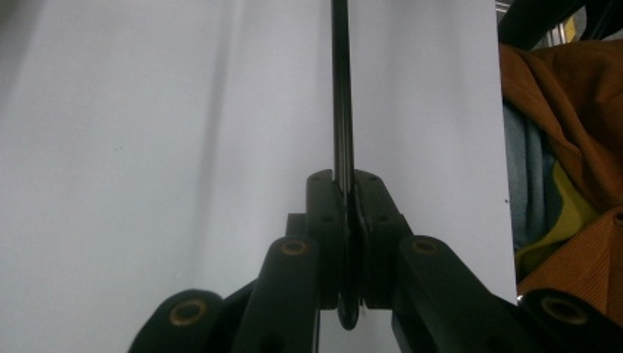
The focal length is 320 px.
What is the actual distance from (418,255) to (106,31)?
0.198m

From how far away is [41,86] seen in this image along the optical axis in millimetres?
160

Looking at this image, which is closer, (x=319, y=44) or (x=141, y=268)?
(x=141, y=268)

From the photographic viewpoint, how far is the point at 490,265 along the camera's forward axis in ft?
0.582

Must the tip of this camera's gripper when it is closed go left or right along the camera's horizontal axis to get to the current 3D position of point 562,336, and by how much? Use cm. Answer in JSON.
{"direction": "right", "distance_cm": 2.9}

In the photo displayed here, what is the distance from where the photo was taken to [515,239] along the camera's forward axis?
26.9 cm

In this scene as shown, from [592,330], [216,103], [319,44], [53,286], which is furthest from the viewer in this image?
[319,44]

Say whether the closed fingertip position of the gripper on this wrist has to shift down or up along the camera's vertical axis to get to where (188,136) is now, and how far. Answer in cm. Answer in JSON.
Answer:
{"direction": "up", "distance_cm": 2.8}

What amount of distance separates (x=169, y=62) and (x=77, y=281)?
0.389 feet

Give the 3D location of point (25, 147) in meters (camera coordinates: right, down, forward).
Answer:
(-0.136, -0.013, 0.150)

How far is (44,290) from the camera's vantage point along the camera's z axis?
136 mm

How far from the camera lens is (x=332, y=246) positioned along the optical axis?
77 mm

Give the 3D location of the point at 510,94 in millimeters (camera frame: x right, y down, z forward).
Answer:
(183, -74, 288)

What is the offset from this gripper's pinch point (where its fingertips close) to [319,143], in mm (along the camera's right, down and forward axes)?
(-6, -25, 67)

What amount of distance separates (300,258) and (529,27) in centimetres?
50.1

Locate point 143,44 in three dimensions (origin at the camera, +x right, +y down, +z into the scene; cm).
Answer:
(-9.3, -7.3, 17.6)

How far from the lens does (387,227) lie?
7.7cm

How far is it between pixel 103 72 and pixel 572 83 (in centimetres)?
38.7

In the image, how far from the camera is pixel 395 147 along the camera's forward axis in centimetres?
18.8

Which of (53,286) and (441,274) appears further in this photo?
(53,286)

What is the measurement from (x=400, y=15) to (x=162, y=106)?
0.167 meters

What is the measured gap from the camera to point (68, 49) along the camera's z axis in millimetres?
168

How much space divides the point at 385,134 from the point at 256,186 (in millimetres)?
82

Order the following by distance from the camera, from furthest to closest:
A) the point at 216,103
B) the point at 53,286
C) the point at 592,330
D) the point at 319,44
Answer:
the point at 319,44 → the point at 216,103 → the point at 53,286 → the point at 592,330

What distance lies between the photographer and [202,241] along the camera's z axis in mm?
153

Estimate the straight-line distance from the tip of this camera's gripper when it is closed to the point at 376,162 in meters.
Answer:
0.077

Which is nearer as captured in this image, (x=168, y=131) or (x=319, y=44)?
(x=168, y=131)
